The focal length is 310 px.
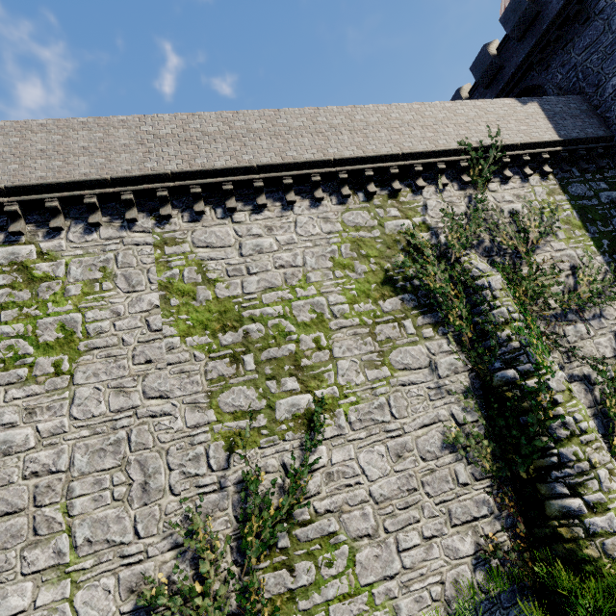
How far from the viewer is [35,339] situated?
7.96 meters

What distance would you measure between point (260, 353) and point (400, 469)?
4.89 m

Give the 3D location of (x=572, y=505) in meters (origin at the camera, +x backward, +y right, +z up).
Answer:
(-7.65, 6.56, -4.91)

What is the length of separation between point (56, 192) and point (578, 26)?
22628 millimetres

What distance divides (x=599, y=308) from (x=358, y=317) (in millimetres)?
8968

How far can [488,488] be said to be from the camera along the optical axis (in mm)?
8391

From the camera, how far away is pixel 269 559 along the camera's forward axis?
23.4 feet

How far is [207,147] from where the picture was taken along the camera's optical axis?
10188 millimetres

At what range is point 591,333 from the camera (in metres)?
10.6

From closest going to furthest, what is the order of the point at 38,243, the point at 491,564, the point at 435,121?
the point at 491,564 < the point at 38,243 < the point at 435,121

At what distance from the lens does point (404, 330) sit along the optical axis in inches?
377

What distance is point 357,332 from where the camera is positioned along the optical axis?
9.34 metres

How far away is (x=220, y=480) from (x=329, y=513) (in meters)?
2.81

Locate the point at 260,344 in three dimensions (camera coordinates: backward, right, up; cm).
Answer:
(-878, -136, -103)

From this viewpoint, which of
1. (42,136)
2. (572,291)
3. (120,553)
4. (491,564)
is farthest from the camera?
(572,291)

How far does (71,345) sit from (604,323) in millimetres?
16823

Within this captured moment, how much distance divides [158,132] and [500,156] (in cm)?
1273

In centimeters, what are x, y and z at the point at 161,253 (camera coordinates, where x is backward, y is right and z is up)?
(-925, -441, 163)

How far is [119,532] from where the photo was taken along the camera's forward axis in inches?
272

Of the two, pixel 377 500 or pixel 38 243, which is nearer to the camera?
pixel 377 500

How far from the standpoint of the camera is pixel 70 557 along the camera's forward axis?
261 inches

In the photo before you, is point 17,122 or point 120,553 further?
point 17,122

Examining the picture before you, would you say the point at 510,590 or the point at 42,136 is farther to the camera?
the point at 42,136
